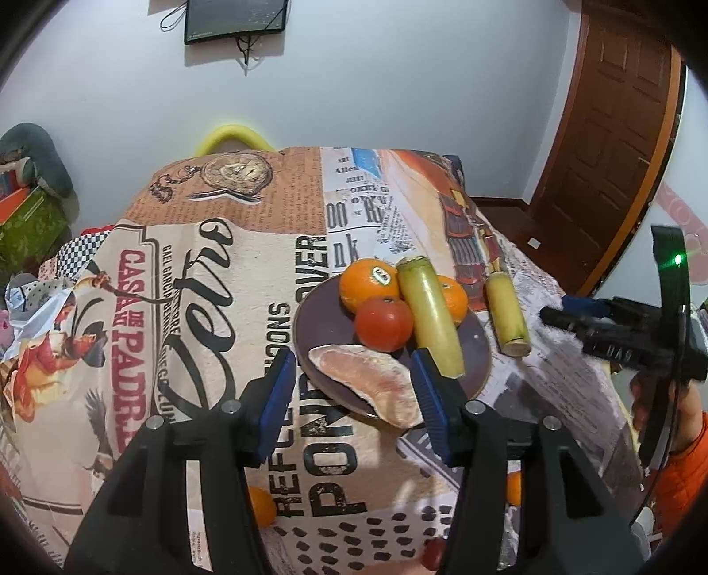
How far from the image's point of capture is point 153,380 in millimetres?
189

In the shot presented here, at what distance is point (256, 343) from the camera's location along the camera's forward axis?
0.242 m

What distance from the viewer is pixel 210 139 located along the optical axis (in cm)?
91.5

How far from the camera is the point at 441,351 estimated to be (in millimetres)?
209

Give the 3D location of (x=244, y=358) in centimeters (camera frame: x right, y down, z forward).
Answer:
(-10.0, 6.6, 22.6)

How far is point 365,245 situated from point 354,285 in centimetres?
12.2

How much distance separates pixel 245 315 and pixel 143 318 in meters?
0.121

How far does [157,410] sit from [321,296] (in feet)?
0.653

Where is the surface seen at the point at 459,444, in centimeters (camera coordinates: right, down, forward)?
(3.0, 4.5, 6.4)

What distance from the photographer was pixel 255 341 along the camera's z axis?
24.3 cm

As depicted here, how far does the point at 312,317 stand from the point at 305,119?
1.110 metres

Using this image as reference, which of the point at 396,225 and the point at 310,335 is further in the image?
the point at 396,225

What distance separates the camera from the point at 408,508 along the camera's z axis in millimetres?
148

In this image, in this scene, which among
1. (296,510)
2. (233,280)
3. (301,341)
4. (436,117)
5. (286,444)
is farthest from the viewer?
(436,117)

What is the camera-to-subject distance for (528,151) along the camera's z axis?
5.091ft

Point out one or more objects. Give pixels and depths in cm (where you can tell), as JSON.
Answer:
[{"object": "dark purple plate", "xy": [312, 323], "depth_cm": 25.3}, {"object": "red tomato", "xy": [384, 324], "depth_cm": 21.3}, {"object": "wooden door", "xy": [620, 133]}, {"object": "peeled pomelo segment", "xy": [370, 383], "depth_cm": 19.6}, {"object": "printed newspaper-pattern cloth", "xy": [199, 274], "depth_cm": 26.2}]

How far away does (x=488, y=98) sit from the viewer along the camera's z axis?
46.08 inches

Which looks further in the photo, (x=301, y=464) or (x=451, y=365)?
(x=451, y=365)
